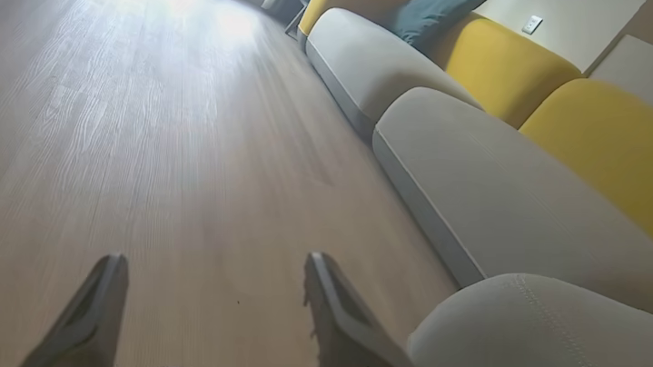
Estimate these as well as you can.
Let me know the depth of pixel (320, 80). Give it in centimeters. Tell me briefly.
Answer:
About 254 cm from the camera.
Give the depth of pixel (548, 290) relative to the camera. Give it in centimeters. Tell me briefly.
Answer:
About 70 cm.
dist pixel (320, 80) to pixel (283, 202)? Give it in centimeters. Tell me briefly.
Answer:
About 144 cm, straight-line.
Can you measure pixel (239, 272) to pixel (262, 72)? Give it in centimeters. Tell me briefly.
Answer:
Just about 144 cm.
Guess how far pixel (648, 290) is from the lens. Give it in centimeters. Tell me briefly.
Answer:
The camera is 103 cm from pixel (648, 290).
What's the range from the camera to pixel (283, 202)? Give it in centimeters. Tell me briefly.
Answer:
I'd estimate 124 cm.
